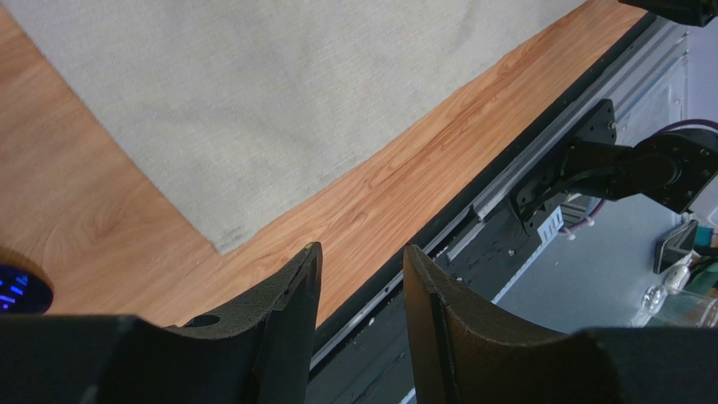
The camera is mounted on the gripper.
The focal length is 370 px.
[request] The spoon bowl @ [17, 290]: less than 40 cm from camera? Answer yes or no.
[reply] yes
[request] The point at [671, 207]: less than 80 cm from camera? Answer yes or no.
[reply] yes
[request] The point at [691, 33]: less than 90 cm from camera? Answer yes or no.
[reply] yes
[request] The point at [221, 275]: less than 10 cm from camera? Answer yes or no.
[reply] no
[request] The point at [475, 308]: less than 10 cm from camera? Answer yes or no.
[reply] yes
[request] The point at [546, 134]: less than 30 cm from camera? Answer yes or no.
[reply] no
